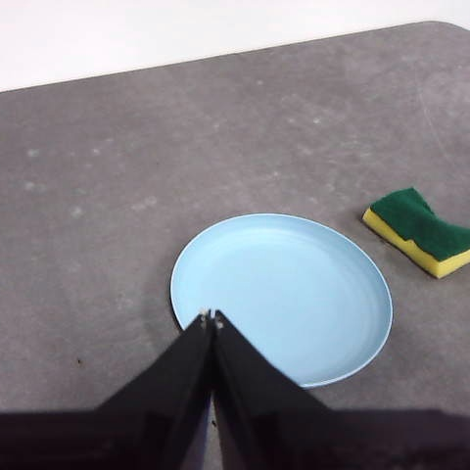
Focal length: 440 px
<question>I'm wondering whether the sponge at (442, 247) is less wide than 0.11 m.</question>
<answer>yes</answer>
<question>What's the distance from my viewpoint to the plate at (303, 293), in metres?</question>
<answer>roughly 0.433 m</answer>
